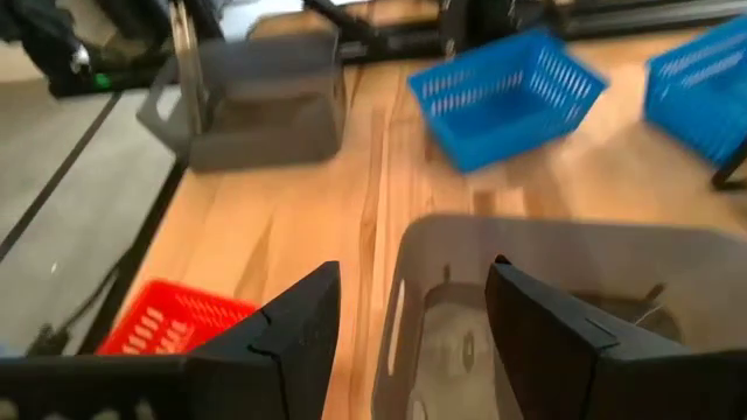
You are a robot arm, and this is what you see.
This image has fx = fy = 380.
**How big is the sideways gap from the hand to the blue basket seen at column 507, row 98, and which way in cm?**
12.9 cm right

**To grab the red basket seen at column 177, row 315, do I steer left or right?**
Left

**Does the end effector have to travel left to line up with the grey basket seen at column 273, row 81?**
Yes

**Up or down, and how much, to bring the fingers in line with the grey basket seen at column 273, row 81 in the wrist camera picture in cm?**
4.3 cm up

**Homework: given the wrist camera view, must the robot's hand move up or down to point directly at the red basket seen at column 177, row 315?**
Down

